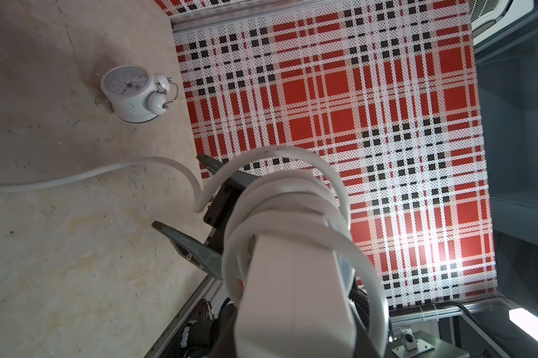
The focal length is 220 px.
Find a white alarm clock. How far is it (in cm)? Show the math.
Position in the image: (135, 91)
Edges: (128, 121), (145, 68)
Apparent span = √((145 - 128)² + (121 - 68)²) = 56 px
True span ≈ 8.8 cm
Depth = focal length · true span / apparent span = 220 · 8.8 / 56 = 34.6 cm
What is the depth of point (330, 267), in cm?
8.1
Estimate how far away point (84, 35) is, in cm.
35.8
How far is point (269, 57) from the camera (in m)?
0.737
